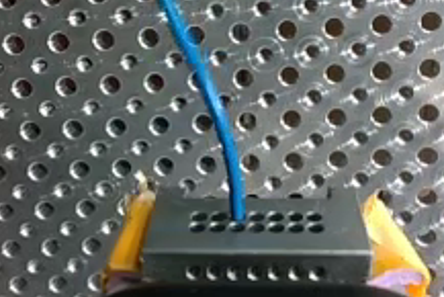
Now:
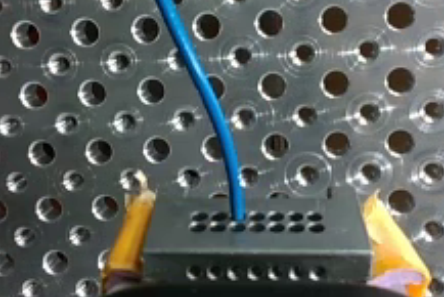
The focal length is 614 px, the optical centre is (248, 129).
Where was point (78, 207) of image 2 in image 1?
[89, 85]
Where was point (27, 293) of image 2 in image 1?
[51, 154]
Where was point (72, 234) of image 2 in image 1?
[85, 106]
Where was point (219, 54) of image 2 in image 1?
out of view
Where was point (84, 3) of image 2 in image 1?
out of view
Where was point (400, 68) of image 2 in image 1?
out of view
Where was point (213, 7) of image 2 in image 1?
out of view
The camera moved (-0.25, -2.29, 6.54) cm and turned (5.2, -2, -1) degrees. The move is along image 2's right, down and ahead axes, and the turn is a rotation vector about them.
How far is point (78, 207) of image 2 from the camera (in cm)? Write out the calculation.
Same point in image 1: (89, 85)
Lens distortion: small
Without the rotation = (89, 85) rotated by (-5.2, 2, 1) degrees = (112, 138)
Parallax in y = 138 - 207 = -69 px
Pixels from centre = 138 - 129 = 9 px
Depth = (focal length · move down - pixels from centre · move ahead) / parallax = (614 · (-2.29) - 9 · 6.54) / (-69) = (-1406.06 - 58.86) / (-69) = -1464.92 / (-69) = 21.2 cm
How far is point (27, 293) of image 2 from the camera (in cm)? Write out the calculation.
Same point in image 1: (51, 154)
Lens distortion: small
Without the rotation = (51, 154) rotated by (-5.2, 2, 1) degrees = (72, 206)
Parallax in y = 206 - 293 = -87 px
Pixels from centre = 206 - 129 = 77 px
Depth = (focal length · move down - pixels from centre · move ahead) / parallax = (614 · (-2.29) - 77 · 6.54) / (-87) = (-1406.06 - 503.58) / (-87) = -1909.64 / (-87) = 21.9 cm
